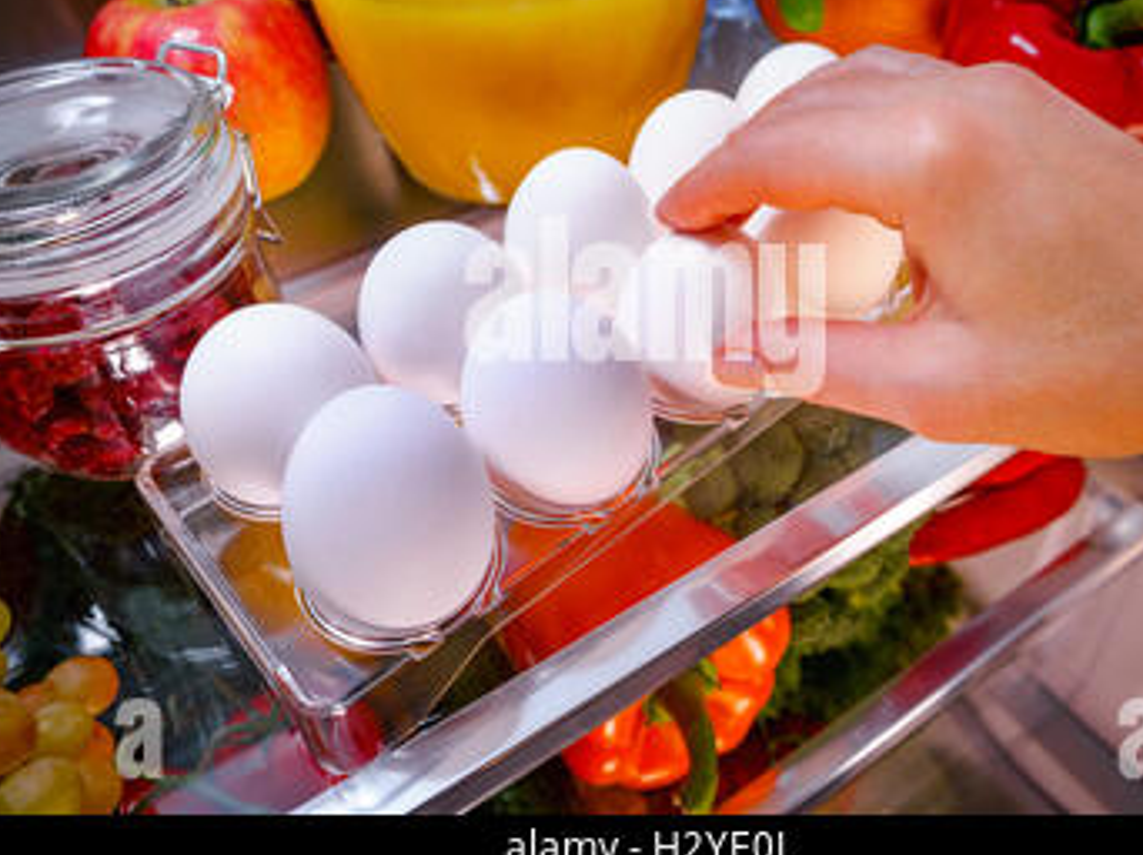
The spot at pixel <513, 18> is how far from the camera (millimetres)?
Roughly 365 mm.
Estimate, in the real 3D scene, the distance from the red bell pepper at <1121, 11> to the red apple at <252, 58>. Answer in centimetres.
Roughly 25.7 cm.
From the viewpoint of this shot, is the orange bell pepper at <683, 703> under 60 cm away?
Yes.
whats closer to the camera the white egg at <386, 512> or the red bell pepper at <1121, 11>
The white egg.
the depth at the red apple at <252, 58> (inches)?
Roughly 15.5 in.
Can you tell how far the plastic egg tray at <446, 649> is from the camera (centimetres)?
Roughly 30.7 cm.
